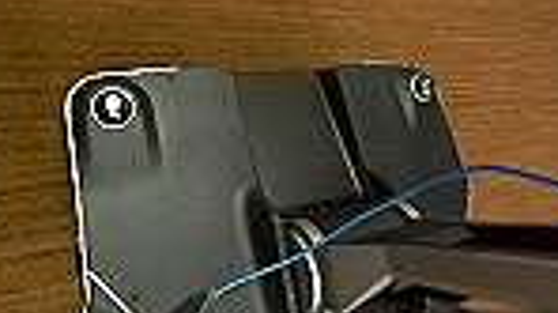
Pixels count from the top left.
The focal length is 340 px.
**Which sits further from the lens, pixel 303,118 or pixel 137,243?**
Pixel 303,118.

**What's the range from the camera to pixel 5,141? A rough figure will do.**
Around 542 mm.

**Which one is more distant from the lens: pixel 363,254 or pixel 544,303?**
Pixel 363,254.

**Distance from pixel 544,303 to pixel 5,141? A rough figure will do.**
Around 700 mm.

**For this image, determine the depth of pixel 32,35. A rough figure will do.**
Around 649 mm.

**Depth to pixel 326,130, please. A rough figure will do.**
Around 594 mm.

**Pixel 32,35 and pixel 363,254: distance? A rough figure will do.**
Around 724 mm.

